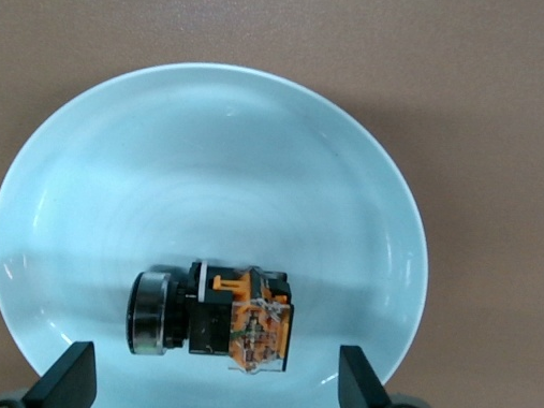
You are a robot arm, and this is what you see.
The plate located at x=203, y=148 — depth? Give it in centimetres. 17.4 cm
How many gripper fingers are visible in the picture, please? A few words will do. Two gripper fingers.
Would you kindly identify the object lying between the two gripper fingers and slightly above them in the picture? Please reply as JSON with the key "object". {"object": "black and orange push-button switch"}
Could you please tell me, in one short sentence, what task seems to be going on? The gripper seems to be about to pick something up or to have just put it down.
